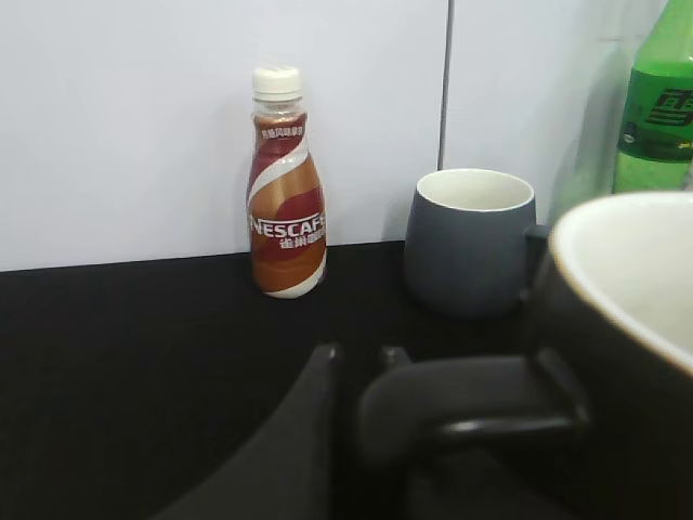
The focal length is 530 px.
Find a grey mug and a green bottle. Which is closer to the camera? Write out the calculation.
Grey mug: at (472, 217), depth ≈ 33.4 cm
Green bottle: at (655, 143), depth ≈ 38.2 cm
Compare the depths: 33.4 < 38.2
Closer: grey mug
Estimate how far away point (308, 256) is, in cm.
38.9
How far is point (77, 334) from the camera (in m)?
0.359
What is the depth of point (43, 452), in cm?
27.0
